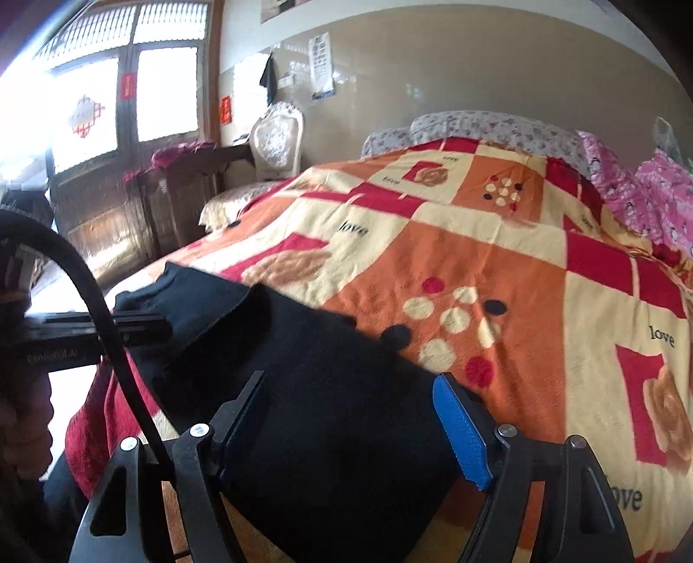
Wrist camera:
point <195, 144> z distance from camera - 1386 millimeters
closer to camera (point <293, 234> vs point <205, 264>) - Point <205, 264>
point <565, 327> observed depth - 220 millimeters
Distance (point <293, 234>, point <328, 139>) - 1434 millimeters
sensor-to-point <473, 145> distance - 778 millimeters
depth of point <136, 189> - 1577 millimeters
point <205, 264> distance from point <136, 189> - 2206 millimeters
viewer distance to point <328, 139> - 1491 millimeters
